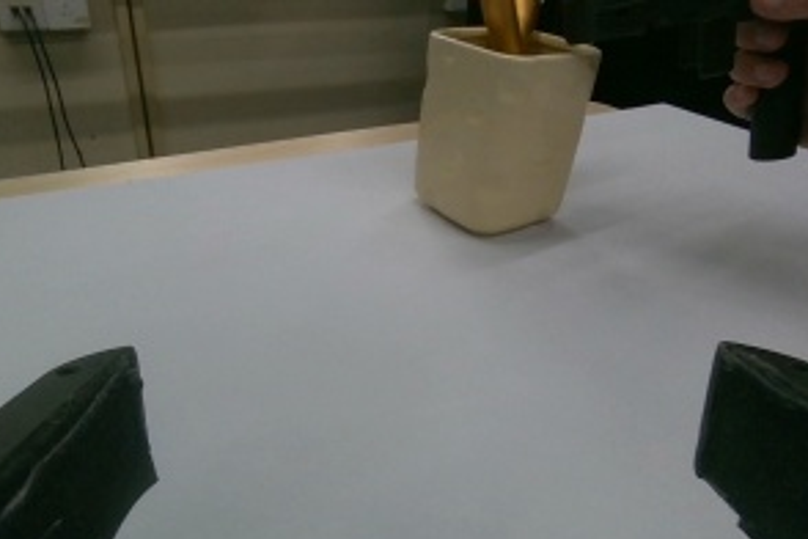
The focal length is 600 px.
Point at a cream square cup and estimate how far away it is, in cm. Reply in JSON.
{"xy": [501, 111], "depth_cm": 32.7}
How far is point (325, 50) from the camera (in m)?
1.589
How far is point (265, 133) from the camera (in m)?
1.616
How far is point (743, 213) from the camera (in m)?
0.436
